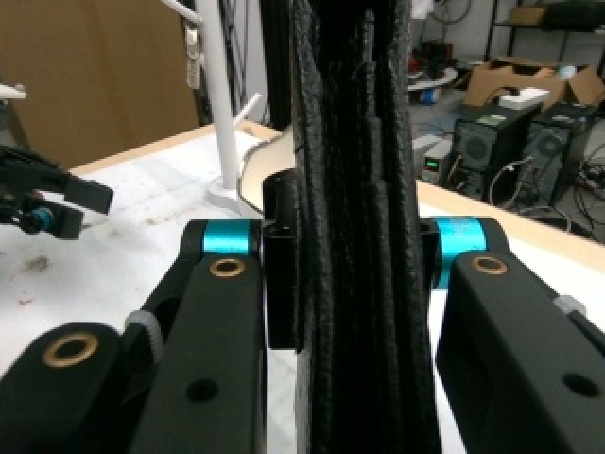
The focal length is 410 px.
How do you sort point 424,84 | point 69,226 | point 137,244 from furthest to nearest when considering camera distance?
point 424,84 → point 137,244 → point 69,226

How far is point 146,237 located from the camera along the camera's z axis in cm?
41.9

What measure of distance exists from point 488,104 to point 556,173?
1.174ft

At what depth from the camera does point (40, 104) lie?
5.491 feet

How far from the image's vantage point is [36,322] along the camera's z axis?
1.059 feet

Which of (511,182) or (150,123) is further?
(150,123)

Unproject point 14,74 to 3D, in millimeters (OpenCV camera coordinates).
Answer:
(-1122, -593, 1583)

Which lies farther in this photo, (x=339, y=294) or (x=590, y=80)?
(x=590, y=80)

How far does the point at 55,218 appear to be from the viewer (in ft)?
0.96

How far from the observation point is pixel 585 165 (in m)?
1.72

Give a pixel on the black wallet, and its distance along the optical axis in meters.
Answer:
(360, 235), 0.072 meters

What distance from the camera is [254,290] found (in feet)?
0.23

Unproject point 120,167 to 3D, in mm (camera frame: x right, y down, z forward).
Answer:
(-254, -83, 569)

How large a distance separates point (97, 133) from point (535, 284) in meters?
2.05

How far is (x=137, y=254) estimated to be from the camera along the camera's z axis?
39.4 cm

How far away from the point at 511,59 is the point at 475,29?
54.8 cm

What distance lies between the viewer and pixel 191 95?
1.97 m

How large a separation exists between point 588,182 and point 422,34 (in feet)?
6.74
